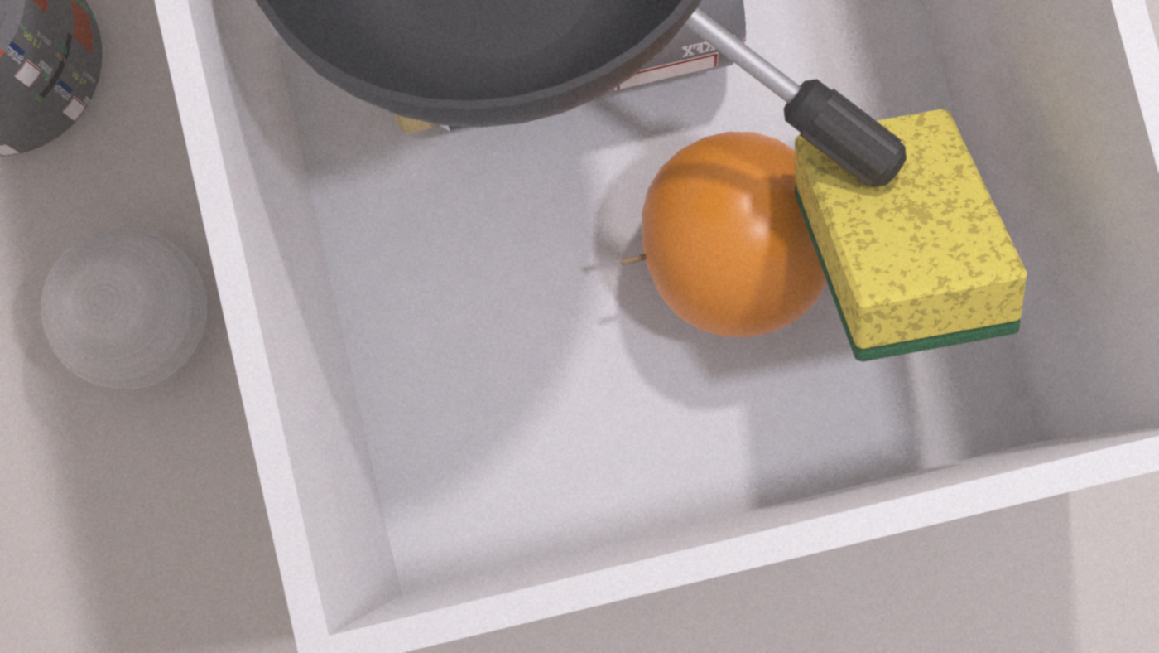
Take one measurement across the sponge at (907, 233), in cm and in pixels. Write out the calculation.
True span ≈ 6.4 cm
Edges: (821, 265), (992, 202)
Apparent span = √((992 − 821)² + (265 − 202)²) = 182 px
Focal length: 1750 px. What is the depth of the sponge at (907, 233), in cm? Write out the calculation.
Depth = focal length × true span ÷ apparent span = 1750 × 6.4 ÷ 182 = 61.5 cm
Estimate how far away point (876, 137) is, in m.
0.62
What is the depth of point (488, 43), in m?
0.61
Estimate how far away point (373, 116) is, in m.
0.76
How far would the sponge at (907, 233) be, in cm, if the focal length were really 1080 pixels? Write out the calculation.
Depth = focal length × true span ÷ apparent span = 1080 × 6.4 ÷ 182 = 38.0 cm
